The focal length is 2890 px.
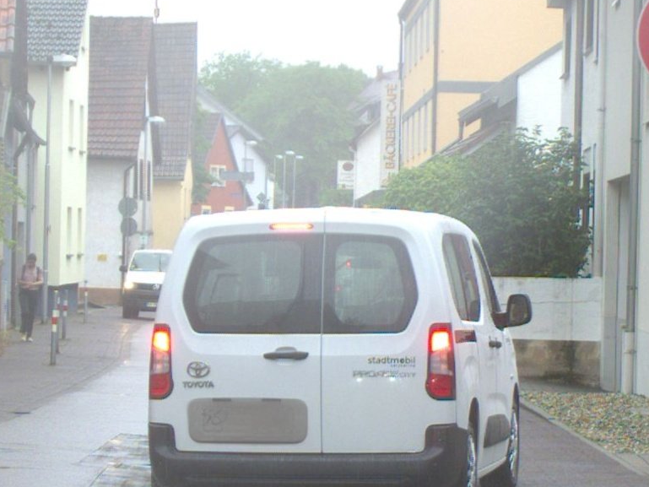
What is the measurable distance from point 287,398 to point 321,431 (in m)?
0.25

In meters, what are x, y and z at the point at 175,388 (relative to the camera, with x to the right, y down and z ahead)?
(-0.80, 0.77, 15.44)

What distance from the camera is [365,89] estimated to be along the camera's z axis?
14185 mm

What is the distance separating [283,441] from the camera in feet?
50.5

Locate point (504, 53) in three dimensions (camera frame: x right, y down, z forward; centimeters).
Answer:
(458, -481, 7416)

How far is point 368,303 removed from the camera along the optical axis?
15383mm

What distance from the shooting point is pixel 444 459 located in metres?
15.3

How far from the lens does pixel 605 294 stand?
3951 centimetres

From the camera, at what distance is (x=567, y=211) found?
40.0m

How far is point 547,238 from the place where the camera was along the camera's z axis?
39.8 meters

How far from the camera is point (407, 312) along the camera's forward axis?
600 inches

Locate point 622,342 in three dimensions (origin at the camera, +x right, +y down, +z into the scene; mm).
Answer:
(4045, 1330, 39478)

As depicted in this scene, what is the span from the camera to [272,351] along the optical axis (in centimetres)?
1542
